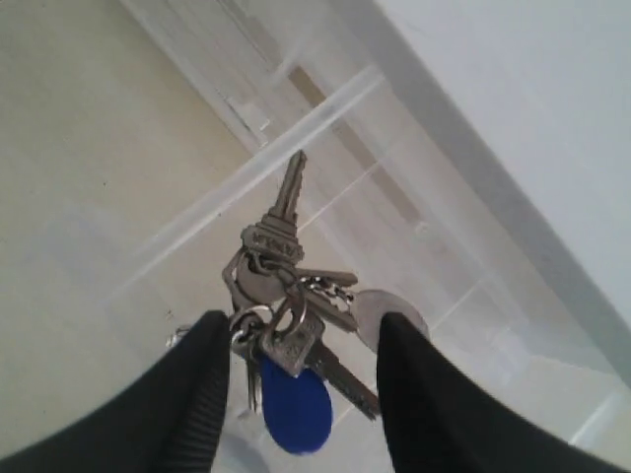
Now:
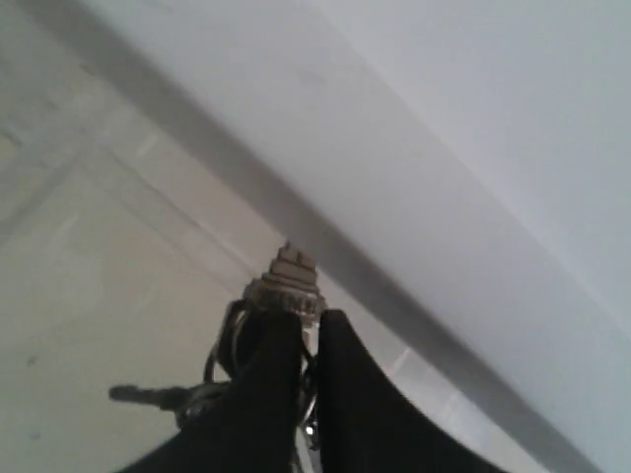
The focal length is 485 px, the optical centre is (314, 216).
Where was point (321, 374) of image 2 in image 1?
on the gripper
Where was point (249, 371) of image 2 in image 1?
on the gripper
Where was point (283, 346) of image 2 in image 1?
on the gripper
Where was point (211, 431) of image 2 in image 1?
on the gripper
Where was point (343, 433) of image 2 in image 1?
on the gripper
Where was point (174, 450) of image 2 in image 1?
on the gripper
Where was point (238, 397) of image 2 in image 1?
on the gripper
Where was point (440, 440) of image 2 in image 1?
on the gripper
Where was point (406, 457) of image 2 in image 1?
on the gripper
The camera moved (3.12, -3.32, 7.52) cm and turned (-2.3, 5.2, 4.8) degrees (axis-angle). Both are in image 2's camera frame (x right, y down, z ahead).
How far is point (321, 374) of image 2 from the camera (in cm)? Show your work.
Match in image 1: it moves with the camera, so can't triangulate
Depth: about 9.9 cm
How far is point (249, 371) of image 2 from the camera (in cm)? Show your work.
Match in image 1: it moves with the camera, so can't triangulate
Depth: about 8.7 cm
